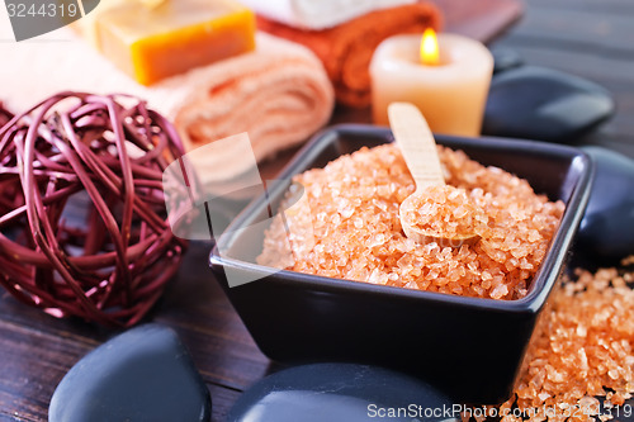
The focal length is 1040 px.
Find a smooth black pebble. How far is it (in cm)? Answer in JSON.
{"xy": [133, 382], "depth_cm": 34.7}
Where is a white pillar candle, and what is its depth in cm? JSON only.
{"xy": [434, 83], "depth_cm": 46.7}
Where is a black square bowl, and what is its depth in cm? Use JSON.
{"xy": [389, 312], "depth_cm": 32.7}
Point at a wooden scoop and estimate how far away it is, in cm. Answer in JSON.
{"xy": [421, 171], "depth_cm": 37.6}
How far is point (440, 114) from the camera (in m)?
0.476
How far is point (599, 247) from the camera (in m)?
0.403
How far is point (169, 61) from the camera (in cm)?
45.6
